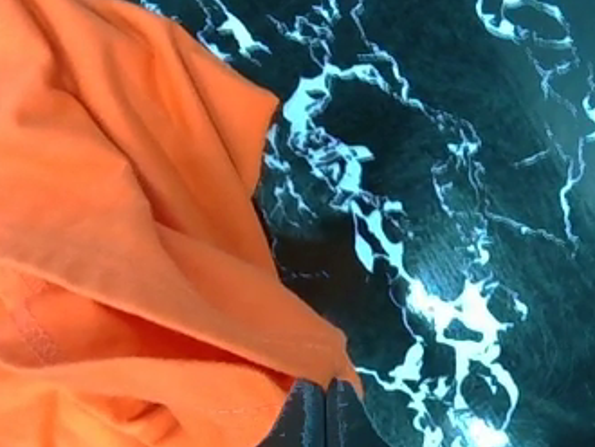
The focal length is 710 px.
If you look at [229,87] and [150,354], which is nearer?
[150,354]

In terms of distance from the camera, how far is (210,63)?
0.954 ft

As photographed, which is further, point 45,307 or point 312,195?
point 312,195

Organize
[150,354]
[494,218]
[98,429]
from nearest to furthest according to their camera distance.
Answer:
[150,354]
[98,429]
[494,218]

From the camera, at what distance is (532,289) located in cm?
29.9

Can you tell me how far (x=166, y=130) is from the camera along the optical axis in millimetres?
287

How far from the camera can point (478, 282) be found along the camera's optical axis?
0.301 m

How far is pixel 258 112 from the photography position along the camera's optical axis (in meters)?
0.294

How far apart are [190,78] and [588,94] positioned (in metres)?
0.163

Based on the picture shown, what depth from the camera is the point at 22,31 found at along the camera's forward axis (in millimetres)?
274

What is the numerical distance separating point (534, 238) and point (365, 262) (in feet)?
0.240

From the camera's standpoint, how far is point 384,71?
302 mm

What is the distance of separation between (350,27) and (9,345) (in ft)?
0.601

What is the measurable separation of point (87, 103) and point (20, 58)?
0.028m

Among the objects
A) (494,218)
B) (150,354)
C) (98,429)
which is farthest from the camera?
(494,218)

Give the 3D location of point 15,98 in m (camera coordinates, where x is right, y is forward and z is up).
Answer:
(-0.104, 0.271, 0.045)

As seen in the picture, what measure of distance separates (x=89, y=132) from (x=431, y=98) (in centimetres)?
13.8

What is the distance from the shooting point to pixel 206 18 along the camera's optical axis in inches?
12.17

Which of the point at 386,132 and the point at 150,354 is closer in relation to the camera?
the point at 150,354

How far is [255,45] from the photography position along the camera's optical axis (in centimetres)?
30.7

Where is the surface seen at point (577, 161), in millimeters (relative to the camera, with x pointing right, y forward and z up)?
(118, 295, 26)

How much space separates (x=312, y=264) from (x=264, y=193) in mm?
37

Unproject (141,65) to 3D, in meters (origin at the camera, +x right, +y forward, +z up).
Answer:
(-0.060, 0.285, 0.060)
